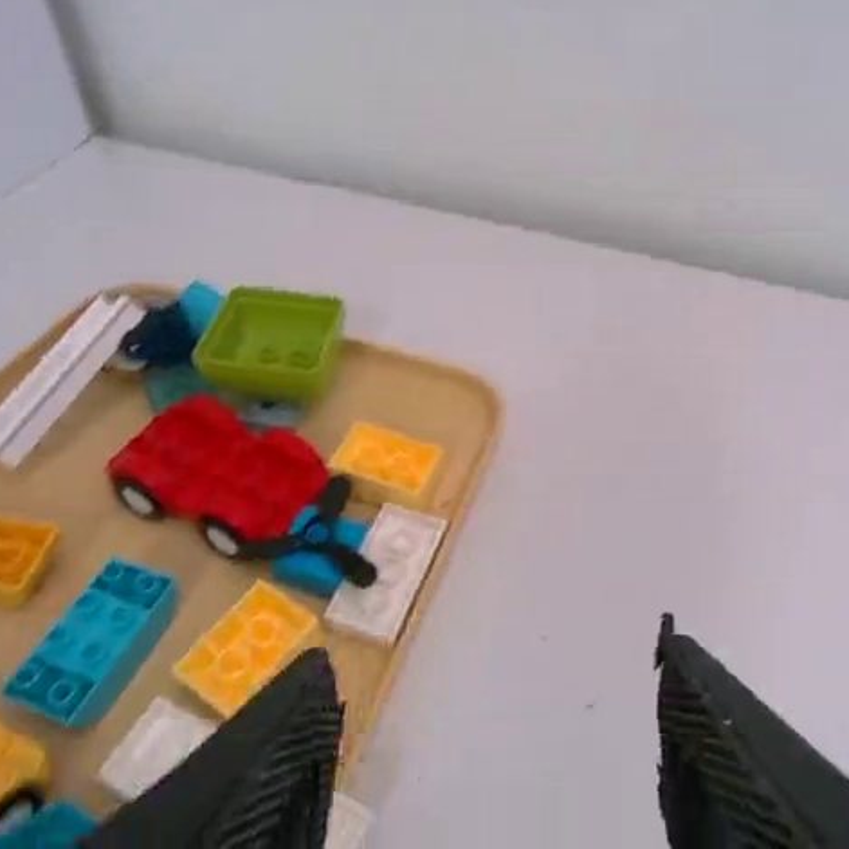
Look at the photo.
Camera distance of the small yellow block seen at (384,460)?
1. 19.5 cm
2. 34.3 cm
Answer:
2
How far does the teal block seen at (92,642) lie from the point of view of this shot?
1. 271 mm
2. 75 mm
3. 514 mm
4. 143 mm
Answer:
1
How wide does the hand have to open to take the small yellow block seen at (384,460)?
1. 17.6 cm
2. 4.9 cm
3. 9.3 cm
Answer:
2
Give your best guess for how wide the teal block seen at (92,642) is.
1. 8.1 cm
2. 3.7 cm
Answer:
2
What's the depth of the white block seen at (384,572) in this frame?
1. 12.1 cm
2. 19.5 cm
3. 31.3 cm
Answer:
3
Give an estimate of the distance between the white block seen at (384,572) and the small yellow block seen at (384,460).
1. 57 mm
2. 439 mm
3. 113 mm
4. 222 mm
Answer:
1
